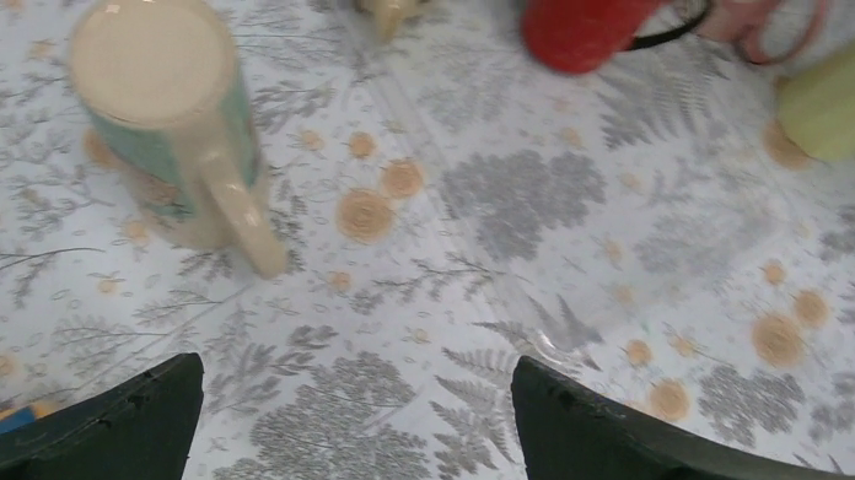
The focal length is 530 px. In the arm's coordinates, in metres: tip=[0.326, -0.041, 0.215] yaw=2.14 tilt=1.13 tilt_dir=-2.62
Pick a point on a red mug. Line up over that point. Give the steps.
Red mug: pixel (577, 31)
Where the gripper would land: (326, 406)
Gap right in the image: about 0.173 m
Gap up in the image: about 0.265 m
Image right, in the arm's axes = (cos(yaw), sin(yaw)) = (cos(2.14), sin(2.14)) = (-0.539, 0.842)
Image up, in the arm's axes = (-sin(yaw), cos(yaw)) = (-0.842, -0.539)
Move = gap right * image right + gap up * image up = 0.173 * (-0.539, 0.842) + 0.265 * (-0.842, -0.539) = (-0.316, 0.003) m
Goal = tip + move = (0.326, -0.041) + (-0.316, 0.003) = (0.010, -0.038) m
Length of the move = sqrt((-0.316)^2 + 0.003^2) = 0.316 m
Lined up before moving (within 0.02 m)? 0.316 >= 0.02, so no
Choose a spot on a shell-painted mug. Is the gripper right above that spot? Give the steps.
Shell-painted mug: pixel (154, 58)
Where the gripper would land: (326, 406)
Gap right in the image: about -0.085 m
Gap up in the image: about 0.143 m
Image right, in the arm's axes = (cos(yaw), sin(yaw)) = (cos(2.14), sin(2.14)) = (-0.539, 0.842)
Image up, in the arm's axes = (-sin(yaw), cos(yaw)) = (-0.842, -0.539)
Move = gap right * image right + gap up * image up = -0.085 * (-0.539, 0.842) + 0.143 * (-0.842, -0.539) = (-0.075, -0.149) m
Goal = tip + move = (0.326, -0.041) + (-0.075, -0.149) = (0.251, -0.190) m
Length of the move = sqrt((-0.075)^2 + (-0.149)^2) = 0.167 m
Lined up (within 0.02 m)? 0.167 >= 0.02, so no
